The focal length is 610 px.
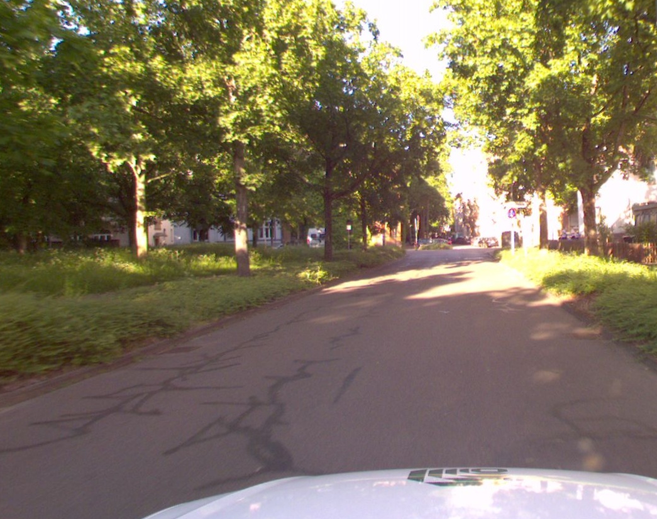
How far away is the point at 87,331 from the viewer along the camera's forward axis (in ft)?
30.1

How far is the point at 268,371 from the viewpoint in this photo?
7656mm

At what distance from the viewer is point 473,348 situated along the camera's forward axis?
8.23 m

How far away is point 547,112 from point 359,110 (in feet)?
28.2

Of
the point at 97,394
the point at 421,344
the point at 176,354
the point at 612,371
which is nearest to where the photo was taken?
the point at 612,371

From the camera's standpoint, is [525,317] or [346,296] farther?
[346,296]

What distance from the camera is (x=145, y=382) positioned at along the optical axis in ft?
25.6

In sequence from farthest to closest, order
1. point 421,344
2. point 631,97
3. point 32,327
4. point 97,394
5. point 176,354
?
point 631,97 > point 176,354 > point 421,344 > point 32,327 > point 97,394

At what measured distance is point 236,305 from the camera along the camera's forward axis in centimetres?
1395

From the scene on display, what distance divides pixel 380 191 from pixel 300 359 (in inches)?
1194

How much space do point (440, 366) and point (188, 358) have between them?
3.89 m

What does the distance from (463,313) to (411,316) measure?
3.52 ft

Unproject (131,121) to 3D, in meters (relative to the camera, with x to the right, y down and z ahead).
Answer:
(-4.57, -3.34, 16.02)

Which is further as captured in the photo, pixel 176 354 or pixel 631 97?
pixel 631 97

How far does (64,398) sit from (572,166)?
14.1 m

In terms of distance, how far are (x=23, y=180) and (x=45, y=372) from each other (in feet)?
67.5

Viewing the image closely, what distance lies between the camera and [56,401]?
7.33 metres

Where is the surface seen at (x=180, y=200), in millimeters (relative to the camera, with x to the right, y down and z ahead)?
(-8216, -3486, 38240)

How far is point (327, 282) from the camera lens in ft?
74.1

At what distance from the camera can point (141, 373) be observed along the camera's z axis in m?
8.53

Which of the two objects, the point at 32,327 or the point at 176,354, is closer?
the point at 32,327

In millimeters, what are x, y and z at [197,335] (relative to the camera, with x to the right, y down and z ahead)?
(-2192, 1326, 11698)

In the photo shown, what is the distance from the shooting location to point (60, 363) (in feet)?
28.4
